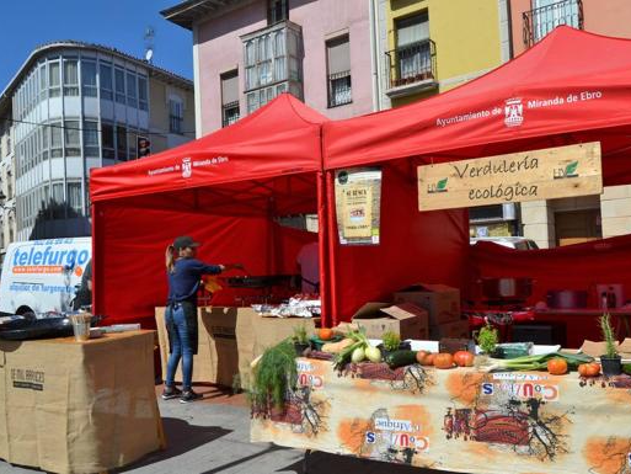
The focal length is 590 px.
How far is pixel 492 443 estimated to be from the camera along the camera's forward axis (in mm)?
3264

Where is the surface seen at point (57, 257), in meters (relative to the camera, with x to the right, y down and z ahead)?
(-5.42, 0.44, 12.54)

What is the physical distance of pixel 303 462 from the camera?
443 centimetres

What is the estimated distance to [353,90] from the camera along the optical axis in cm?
1783

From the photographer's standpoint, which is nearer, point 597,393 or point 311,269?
point 597,393

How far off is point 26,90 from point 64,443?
34733 mm

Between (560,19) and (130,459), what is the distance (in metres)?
14.0

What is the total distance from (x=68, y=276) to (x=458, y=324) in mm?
9264

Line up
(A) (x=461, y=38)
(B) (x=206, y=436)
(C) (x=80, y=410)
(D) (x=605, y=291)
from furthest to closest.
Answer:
1. (A) (x=461, y=38)
2. (D) (x=605, y=291)
3. (B) (x=206, y=436)
4. (C) (x=80, y=410)

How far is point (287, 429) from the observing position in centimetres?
399

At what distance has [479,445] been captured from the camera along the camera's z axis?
330cm

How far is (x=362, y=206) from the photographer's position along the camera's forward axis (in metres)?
4.75

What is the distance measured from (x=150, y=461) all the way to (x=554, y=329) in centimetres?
401

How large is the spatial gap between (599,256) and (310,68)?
14.2 m

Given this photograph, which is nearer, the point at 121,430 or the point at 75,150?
the point at 121,430

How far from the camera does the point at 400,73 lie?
1699 cm

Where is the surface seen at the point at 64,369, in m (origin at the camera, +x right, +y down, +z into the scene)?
(-1.78, 0.94, 4.24)

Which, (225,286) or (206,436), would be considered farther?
(225,286)

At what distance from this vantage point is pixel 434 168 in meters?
4.51

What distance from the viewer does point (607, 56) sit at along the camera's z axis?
3.99 m

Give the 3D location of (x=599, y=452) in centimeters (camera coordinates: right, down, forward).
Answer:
(148, 112, 299)

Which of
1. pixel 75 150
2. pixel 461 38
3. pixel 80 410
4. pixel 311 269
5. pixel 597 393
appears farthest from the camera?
pixel 75 150

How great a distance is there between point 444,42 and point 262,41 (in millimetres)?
6685
